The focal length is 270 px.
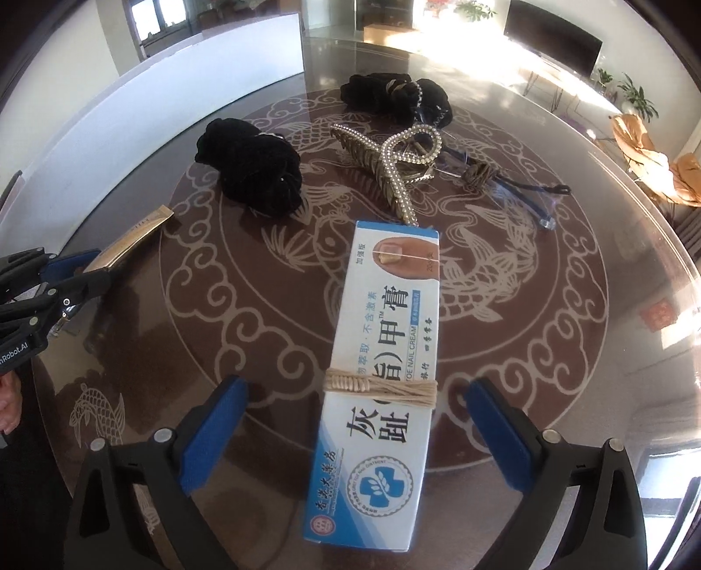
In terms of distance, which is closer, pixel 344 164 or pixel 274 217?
pixel 274 217

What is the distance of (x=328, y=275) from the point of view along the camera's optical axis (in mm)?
140

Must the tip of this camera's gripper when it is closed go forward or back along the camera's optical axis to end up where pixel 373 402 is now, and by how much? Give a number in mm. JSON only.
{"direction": "back", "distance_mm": 37}

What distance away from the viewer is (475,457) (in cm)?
10.2

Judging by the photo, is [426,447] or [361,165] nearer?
[426,447]

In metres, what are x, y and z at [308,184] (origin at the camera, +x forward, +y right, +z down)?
(0.168, -0.031, -0.078)

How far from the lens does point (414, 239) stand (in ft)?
0.40

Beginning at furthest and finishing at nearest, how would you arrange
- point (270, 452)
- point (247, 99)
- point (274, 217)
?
point (247, 99), point (274, 217), point (270, 452)

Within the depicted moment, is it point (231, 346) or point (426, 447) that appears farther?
point (231, 346)

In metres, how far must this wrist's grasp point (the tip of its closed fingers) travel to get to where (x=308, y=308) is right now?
0.04

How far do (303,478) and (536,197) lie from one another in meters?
0.24

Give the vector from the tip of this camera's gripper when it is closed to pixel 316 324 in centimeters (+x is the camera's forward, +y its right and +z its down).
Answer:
(0.1, -1.9, -2.5)

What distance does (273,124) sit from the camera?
207mm

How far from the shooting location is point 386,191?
0.482ft

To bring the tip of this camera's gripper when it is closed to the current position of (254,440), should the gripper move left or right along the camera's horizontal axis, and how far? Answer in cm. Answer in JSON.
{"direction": "left", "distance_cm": 4.7}

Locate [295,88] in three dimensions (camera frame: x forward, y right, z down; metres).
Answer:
(0.248, -0.071, -0.258)

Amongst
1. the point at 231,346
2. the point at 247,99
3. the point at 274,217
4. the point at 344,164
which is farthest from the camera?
the point at 247,99

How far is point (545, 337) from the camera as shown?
0.409ft

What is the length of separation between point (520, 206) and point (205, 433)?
0.744 feet

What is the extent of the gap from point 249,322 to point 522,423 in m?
0.13

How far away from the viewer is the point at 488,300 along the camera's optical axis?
0.440 ft

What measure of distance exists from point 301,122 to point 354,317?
0.20 meters

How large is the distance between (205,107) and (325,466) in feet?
1.16

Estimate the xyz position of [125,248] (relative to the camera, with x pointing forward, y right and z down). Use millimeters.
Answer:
(136, -160, -37)

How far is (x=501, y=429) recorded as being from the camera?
0.255ft

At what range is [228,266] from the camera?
14.4 cm
